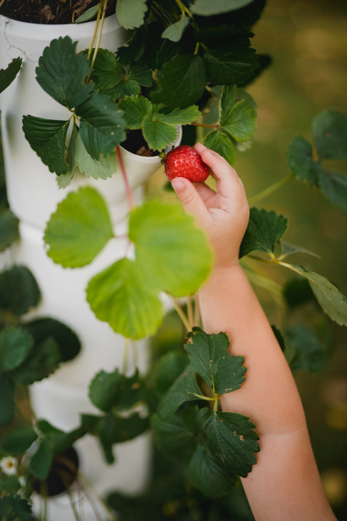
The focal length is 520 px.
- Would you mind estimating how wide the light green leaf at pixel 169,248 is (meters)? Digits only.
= 0.048
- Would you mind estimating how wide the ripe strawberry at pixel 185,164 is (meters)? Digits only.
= 0.025
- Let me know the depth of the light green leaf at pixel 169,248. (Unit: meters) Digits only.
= 0.244
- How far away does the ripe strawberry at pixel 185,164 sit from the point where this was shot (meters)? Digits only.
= 0.331
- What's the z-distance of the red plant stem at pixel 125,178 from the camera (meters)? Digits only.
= 0.332
